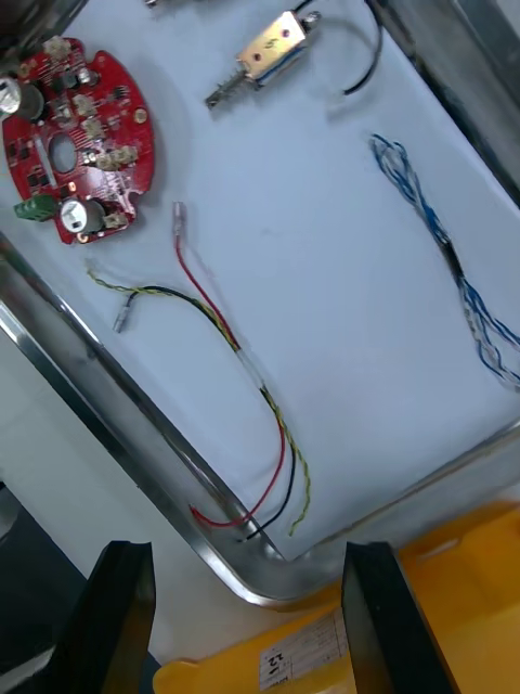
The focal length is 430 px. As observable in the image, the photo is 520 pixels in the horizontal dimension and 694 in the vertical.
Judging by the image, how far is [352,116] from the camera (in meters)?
0.198

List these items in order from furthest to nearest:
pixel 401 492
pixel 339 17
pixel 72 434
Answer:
pixel 72 434, pixel 401 492, pixel 339 17

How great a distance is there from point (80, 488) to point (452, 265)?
0.861 ft

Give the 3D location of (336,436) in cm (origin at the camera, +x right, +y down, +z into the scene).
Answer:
(4.8, 5.1, 24.1)

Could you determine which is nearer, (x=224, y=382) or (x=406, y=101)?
(x=406, y=101)

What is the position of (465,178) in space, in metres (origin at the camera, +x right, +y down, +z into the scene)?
(0.100, -0.078, 0.198)

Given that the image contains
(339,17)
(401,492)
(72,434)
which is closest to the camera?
(339,17)

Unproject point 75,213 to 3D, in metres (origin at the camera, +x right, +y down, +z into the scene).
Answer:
(-0.085, -0.065, 0.205)

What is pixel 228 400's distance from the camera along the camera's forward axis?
0.806ft

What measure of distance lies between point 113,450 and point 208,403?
0.058m

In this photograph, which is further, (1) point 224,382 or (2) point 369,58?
(1) point 224,382

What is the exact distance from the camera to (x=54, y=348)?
0.749 feet

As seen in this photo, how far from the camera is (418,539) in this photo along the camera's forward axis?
0.222 metres

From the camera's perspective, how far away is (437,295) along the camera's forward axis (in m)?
0.213

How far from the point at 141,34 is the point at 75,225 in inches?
3.79

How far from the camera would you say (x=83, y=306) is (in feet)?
0.802

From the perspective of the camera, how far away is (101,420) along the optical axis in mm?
229

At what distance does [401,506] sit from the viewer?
23.7cm

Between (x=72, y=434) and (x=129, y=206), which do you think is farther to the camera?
(x=72, y=434)

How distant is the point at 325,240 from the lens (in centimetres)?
21.4

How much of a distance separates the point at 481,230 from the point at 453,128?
0.159 ft

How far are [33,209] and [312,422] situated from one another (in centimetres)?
18.6

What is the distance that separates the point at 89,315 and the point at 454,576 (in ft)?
0.812
